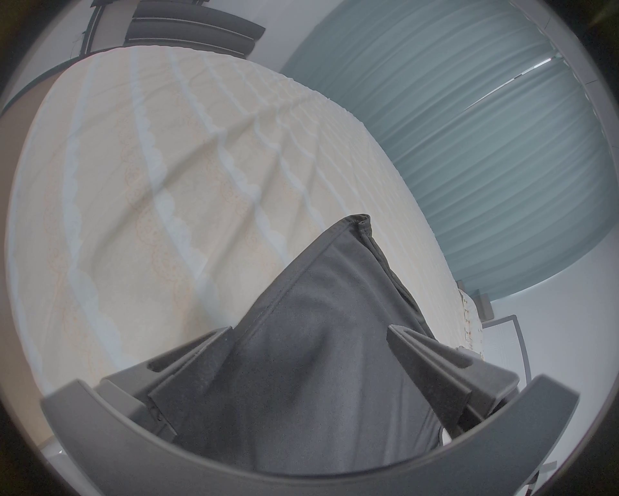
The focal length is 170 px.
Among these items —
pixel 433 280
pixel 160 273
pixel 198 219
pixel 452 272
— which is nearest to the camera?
pixel 160 273

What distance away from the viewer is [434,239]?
2.966 feet

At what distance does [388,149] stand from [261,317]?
1585mm

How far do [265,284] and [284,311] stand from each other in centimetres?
2.7

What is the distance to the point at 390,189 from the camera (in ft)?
1.809

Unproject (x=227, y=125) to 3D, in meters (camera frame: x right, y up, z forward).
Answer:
(-0.099, 0.149, 0.163)

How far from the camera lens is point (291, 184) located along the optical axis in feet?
0.647

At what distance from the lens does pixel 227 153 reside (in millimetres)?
151

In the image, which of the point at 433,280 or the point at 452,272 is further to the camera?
the point at 452,272

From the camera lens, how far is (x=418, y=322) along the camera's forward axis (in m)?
0.276

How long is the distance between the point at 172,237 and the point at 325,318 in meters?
0.144

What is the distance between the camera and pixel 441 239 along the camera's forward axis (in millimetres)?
1244

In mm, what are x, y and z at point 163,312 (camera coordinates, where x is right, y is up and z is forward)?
(-88, -40, 78)

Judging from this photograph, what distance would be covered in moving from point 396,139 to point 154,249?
5.308ft

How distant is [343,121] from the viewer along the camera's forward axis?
582mm

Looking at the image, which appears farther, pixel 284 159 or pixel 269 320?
pixel 284 159

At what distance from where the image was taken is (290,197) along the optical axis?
188 millimetres

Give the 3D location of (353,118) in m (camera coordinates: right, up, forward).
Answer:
(0.271, 0.775, 0.835)

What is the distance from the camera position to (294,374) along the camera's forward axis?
0.111 meters

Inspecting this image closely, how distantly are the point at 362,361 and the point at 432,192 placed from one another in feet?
4.937

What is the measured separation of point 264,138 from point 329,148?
7.29 inches

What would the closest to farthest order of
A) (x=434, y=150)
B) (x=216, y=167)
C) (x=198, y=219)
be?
(x=198, y=219) → (x=216, y=167) → (x=434, y=150)

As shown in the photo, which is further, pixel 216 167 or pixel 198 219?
pixel 216 167
